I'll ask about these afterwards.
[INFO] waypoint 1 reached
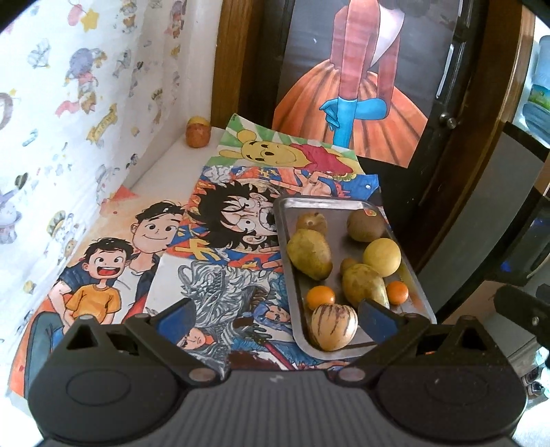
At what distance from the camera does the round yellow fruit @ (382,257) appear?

32.8 cm

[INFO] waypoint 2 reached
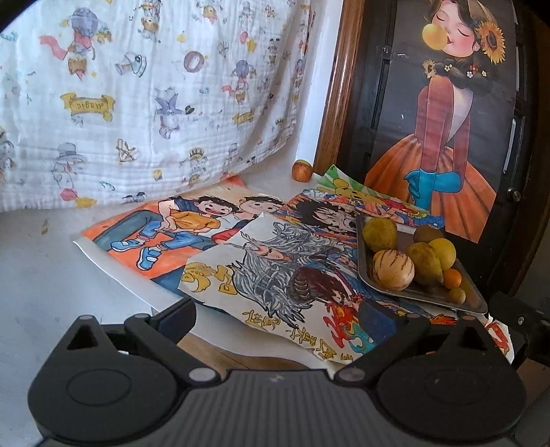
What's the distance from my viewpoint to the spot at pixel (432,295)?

28.8 cm

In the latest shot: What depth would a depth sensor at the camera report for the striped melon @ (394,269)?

26.7 cm

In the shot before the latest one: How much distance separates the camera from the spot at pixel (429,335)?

7.4 cm

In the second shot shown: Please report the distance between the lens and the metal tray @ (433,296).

28.4 cm

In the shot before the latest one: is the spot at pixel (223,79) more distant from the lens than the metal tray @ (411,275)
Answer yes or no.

yes

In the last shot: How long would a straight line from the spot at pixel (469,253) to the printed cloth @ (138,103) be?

123.8 cm

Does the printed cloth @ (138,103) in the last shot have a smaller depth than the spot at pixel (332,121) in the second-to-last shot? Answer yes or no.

yes

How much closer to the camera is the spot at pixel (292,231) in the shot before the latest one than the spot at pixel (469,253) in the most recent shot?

49.7 cm

